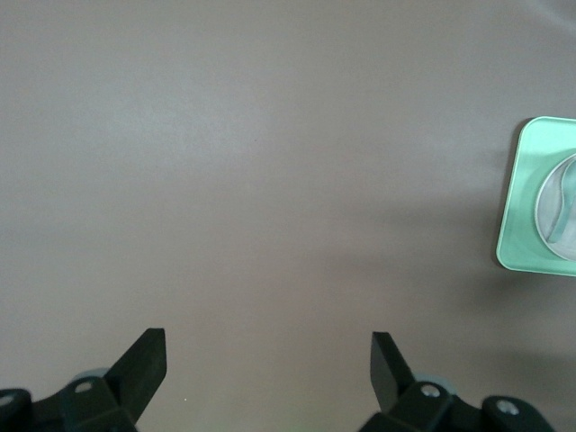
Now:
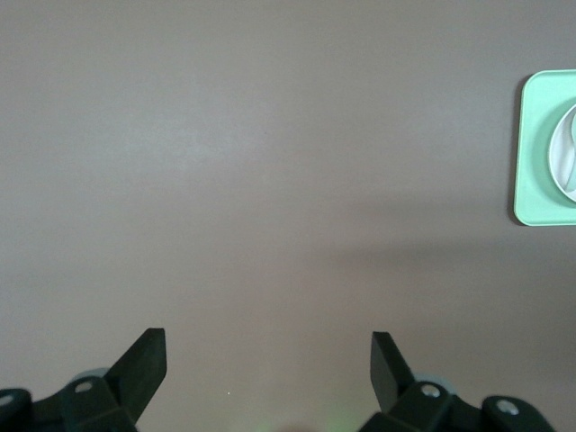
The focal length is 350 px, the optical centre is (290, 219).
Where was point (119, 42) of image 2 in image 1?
[114, 25]
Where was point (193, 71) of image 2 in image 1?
[188, 66]
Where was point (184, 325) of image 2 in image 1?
[148, 325]
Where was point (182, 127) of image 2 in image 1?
[170, 122]
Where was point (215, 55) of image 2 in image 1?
[213, 53]
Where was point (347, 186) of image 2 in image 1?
[332, 206]
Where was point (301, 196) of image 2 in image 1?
[283, 210]
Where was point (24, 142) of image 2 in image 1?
[1, 115]
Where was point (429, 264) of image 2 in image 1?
[405, 294]
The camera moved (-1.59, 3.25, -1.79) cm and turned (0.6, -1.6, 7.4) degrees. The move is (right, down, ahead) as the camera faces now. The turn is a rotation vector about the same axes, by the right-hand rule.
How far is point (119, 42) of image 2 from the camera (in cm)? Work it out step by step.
In image 1: (114, 25)
Lens distortion: small
With the camera's turn undone = (114, 25) rotated by (-0.6, 1.6, -7.4) degrees = (104, 56)
Disparity in x = 104 - 119 = -15 px
Pixels from centre = 104 - 290 = -186 px
Depth = (focal length * move right - pixels from centre * move ahead) / disparity = (350 * (-1.59) - (-186) * (-1.79)) / (-15) = (-556.5 - 332.94) / (-15) = -889.44 / (-15) = 59.3 cm
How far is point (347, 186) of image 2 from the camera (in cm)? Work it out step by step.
In image 1: (332, 206)
Lens distortion: small
With the camera's turn undone = (332, 206) rotated by (-0.6, 1.6, -7.4) degrees = (340, 204)
Disparity in y = 204 - 186 = 18 px
Pixels from centre = 204 - 219 = -15 px
Depth = (focal length * move down - pixels from centre * move ahead) / disparity = (350 * 3.25 - (-15) * (-1.79)) / 18 = (1137.5 - 26.85) / 18 = 1110.65 / 18 = 61.7 cm
